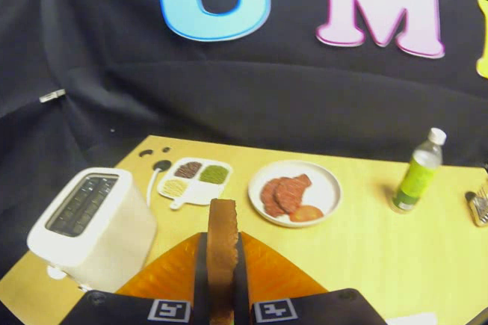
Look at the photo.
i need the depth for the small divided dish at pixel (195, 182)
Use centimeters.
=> 56.7 cm
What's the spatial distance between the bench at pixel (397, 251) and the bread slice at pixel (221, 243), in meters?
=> 0.444 m
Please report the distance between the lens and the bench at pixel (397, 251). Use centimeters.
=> 33.8 cm
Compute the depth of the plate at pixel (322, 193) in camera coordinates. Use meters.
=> 0.515 m
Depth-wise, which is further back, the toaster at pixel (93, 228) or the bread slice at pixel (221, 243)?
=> the toaster
